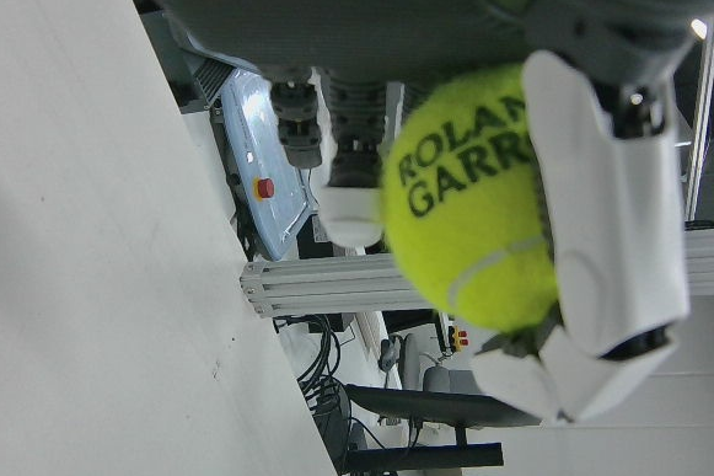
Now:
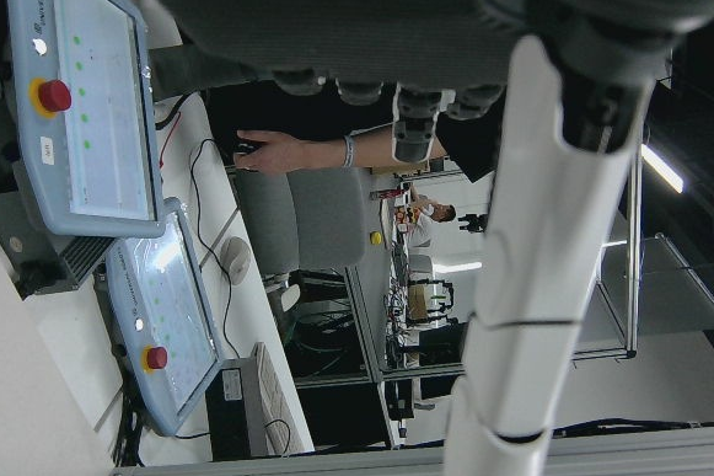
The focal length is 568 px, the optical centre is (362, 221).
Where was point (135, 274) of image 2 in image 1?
[244, 113]
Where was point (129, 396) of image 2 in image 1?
[241, 223]
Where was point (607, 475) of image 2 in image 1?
[692, 263]
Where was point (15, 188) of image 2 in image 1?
[157, 9]
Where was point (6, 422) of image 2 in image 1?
[174, 201]
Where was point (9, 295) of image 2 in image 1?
[168, 95]
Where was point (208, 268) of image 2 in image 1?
hidden
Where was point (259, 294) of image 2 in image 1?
hidden
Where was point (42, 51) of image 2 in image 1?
out of view
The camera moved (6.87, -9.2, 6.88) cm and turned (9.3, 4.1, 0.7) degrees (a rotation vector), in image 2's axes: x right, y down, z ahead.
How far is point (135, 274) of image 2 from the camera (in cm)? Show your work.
In image 1: (244, 113)
Lens distortion: small
With the camera's turn undone = (244, 113) rotated by (-9.3, -4.1, -0.7) degrees = (202, 207)
Shift in x = 202 - 135 = 67 px
Pixels from centre = 202 - 362 = -160 px
Depth = (focal length × move right - pixels from centre × move ahead) / shift = (568 × 6.87 - (-160) × 6.88) / 67 = (3902.16 - (-1100.8)) / 67 = 5002.96 / 67 = 74.7 cm
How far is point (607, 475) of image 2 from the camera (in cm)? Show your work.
In image 1: (692, 263)
Lens distortion: small
With the camera's turn undone = (692, 263) rotated by (-9.3, -4.1, -0.7) degrees = (648, 350)
Shift in y = 350 - 475 = -125 px
Pixels from centre = 350 - 221 = 129 px
Depth = (focal length × move down - pixels from centre × move ahead) / shift = (568 × (-9.2) - 129 × 6.88) / (-125) = (-5225.6 - 887.52) / (-125) = -6113.12 / (-125) = 48.9 cm
